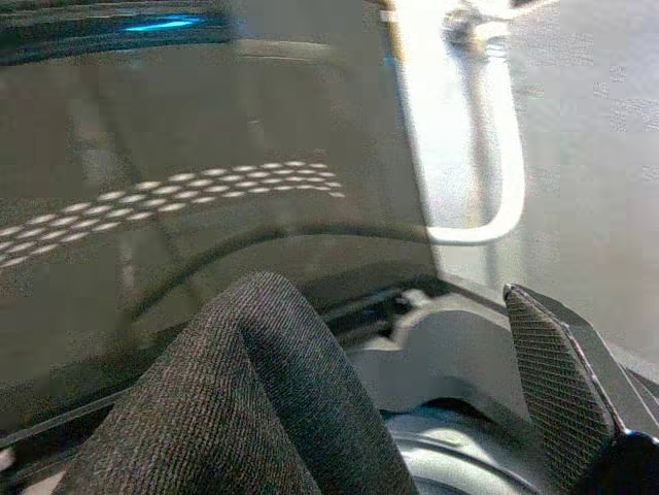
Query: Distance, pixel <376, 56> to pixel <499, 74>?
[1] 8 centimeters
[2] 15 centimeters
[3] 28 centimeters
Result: 3
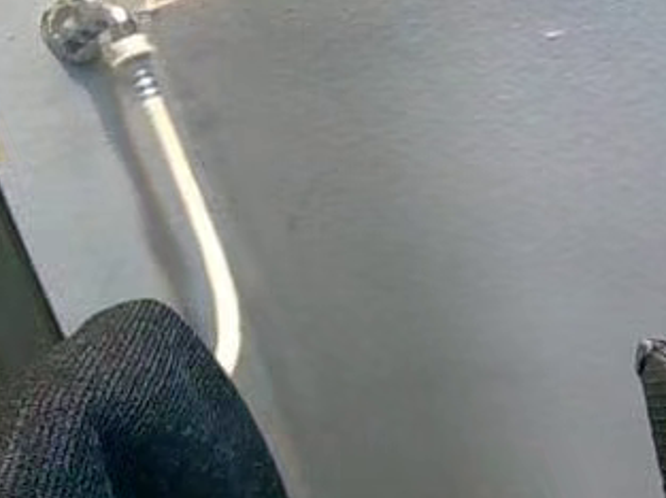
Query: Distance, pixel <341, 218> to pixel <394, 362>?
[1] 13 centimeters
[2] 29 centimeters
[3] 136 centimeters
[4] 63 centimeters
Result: 1
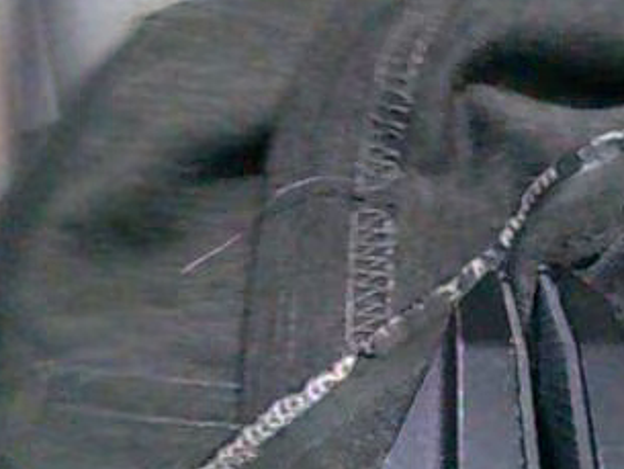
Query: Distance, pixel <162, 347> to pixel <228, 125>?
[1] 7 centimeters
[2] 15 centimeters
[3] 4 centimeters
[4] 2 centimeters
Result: 3
